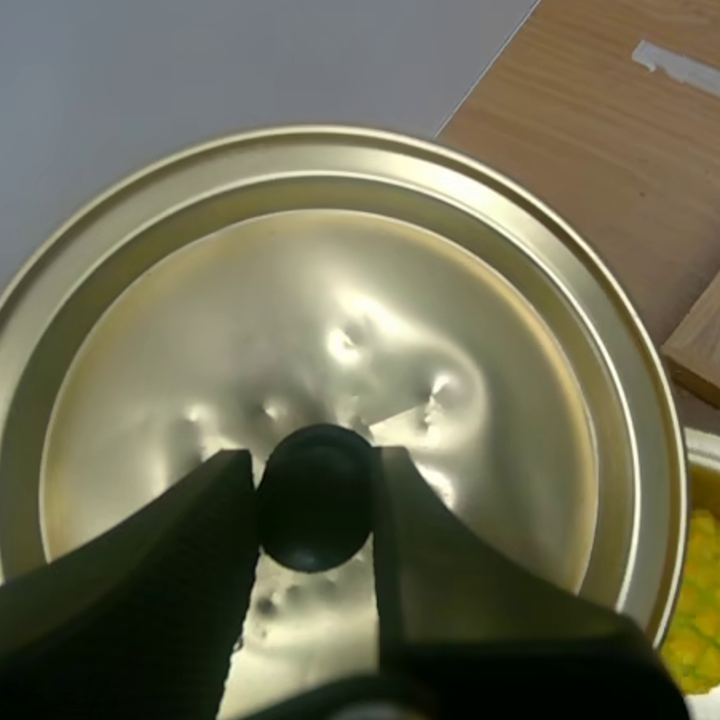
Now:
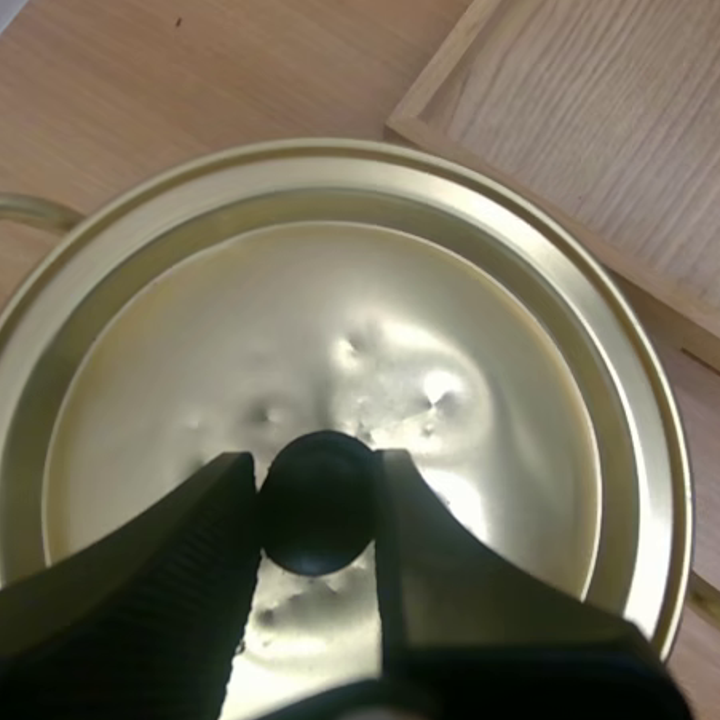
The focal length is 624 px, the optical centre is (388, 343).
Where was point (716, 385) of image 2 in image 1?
out of view
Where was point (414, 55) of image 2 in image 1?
[679, 275]
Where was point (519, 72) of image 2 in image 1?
out of view
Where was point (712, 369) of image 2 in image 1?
out of view
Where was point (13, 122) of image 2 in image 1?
hidden
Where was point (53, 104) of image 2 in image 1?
hidden
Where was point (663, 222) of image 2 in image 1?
out of view
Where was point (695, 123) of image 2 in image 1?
out of view
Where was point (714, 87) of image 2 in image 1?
out of view
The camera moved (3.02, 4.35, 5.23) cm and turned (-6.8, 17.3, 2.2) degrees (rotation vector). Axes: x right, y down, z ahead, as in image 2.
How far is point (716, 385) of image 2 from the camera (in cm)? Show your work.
In image 1: out of view, so can't triangulate
Depth by eye ≈ 22.3 cm
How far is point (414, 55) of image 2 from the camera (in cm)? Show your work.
In image 1: (679, 275)
Lens distortion: small
Corrected for the turn = (679, 275) rotated by (6.8, -17.3, -2.2) degrees = (472, 200)
Disparity in y = 200 - 55 = 145 px
Pixels from centre = 200 - 343 = -143 px
Depth = (focal length * move down - pixels from centre * move ahead) / disparity = (624 * 4.35 - (-143) * 5.23) / 145 = (2714.4 - (-747.89)) / 145 = 3462.29 / 145 = 23.9 cm
